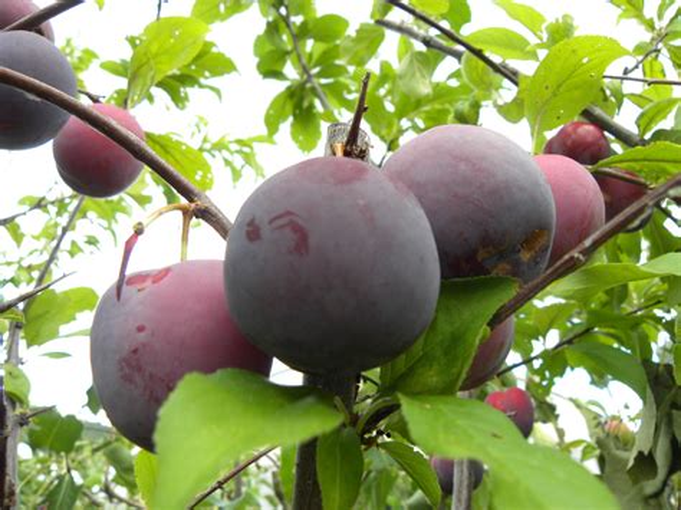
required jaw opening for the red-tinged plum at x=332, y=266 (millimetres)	50
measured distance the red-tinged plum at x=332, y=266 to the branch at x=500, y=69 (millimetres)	305
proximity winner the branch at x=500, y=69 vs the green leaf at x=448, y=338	green leaf
